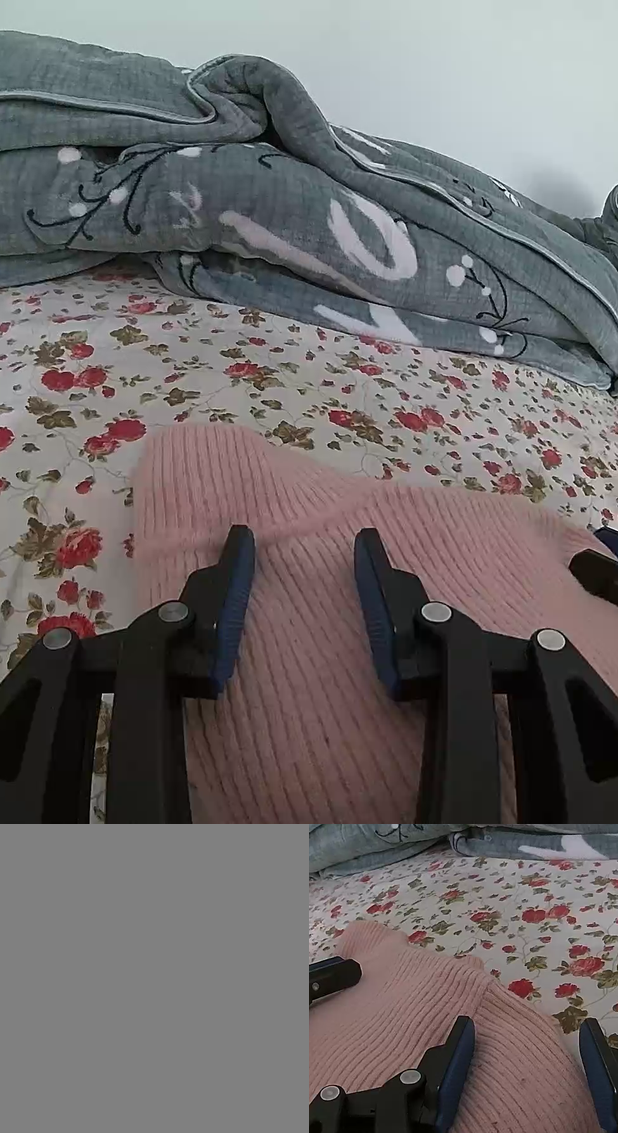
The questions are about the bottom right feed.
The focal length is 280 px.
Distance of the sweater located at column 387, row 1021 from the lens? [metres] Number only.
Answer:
0.15
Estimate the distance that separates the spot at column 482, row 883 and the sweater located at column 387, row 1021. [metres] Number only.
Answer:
0.22
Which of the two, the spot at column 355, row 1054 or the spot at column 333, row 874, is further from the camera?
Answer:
spot at column 333, row 874
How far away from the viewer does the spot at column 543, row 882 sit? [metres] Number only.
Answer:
0.27
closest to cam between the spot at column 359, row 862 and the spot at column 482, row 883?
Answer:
spot at column 482, row 883
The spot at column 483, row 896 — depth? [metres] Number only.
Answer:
0.28
